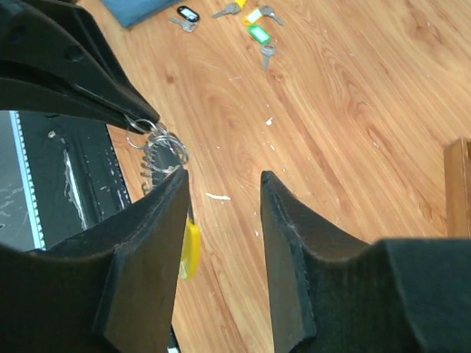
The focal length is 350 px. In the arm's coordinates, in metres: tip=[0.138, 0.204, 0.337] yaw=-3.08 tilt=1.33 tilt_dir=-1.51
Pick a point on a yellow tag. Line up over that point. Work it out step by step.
Yellow tag: at (191, 240)
Going straight down, the gripper lands at: (228, 266)
Offset right in the picture ≈ -0.020 m
Offset up in the picture ≈ -0.012 m, after correcting for the viewing angle (in raw pixels, the point is above the landing spot)
Picture right, in the arm's axes = (cos(yaw), sin(yaw)) = (cos(-3.08), sin(-3.08)) = (-0.998, -0.062)
Picture up, in the arm's axes = (-sin(yaw), cos(yaw)) = (0.062, -0.998)
Move = offset right × picture right + offset up × picture up = -0.020 × (-0.998, -0.062) + (-0.012) × (0.062, -0.998) = (0.019, 0.013) m
Target = tip + move = (0.138, 0.204) + (0.019, 0.013) = (0.157, 0.217) m
Distance to move = √(0.019² + 0.013²) = 0.023 m
Lined up before moving (within 0.02 m)? 0.023 ≥ 0.02, so no
